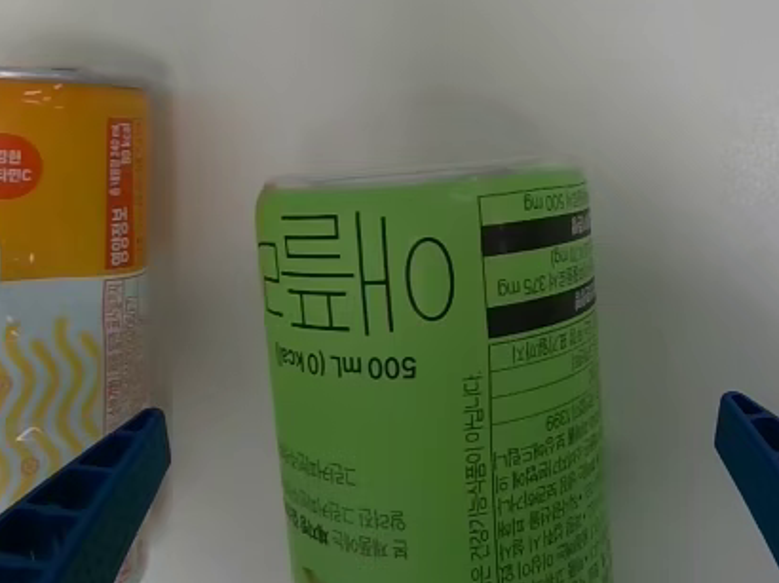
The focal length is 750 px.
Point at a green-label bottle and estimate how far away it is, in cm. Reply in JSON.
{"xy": [447, 490], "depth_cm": 11.9}
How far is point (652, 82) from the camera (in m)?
0.165
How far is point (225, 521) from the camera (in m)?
0.204
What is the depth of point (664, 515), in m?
0.172
